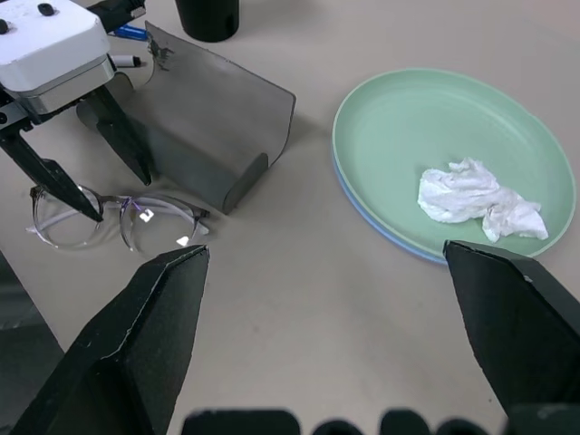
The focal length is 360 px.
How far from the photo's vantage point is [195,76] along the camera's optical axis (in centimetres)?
10.7

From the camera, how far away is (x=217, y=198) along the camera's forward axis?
88 millimetres

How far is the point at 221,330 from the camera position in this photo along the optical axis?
8.6cm

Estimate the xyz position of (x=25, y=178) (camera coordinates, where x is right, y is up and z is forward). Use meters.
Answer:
(-0.075, 0.011, 0.101)

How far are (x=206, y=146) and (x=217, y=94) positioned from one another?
0.067 feet

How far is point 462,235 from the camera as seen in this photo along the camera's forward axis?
9.9 centimetres

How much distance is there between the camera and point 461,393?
83 millimetres

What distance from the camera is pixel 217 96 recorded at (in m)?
0.106

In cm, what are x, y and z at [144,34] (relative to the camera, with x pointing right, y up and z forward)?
(-5.0, 6.5, 12.6)

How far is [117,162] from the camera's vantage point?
104 millimetres

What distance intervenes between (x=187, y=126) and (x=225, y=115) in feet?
0.039

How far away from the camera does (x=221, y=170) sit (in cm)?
8.9

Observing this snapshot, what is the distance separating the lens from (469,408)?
82mm

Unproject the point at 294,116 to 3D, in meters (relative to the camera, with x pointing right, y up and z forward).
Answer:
(0.003, 0.033, 0.115)

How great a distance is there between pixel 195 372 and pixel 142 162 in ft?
0.183
